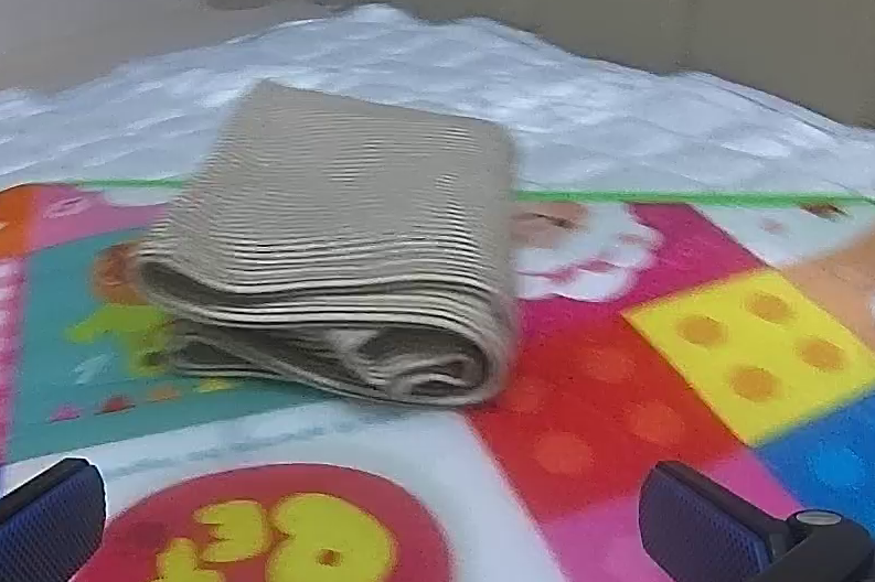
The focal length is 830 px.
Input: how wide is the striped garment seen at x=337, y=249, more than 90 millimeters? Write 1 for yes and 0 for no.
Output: 1
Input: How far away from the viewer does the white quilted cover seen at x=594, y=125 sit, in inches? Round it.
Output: 23 inches
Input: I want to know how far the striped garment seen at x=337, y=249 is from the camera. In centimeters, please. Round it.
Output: 34 centimeters
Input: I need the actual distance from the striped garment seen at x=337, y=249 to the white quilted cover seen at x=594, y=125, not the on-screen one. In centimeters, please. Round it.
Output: 32 centimeters
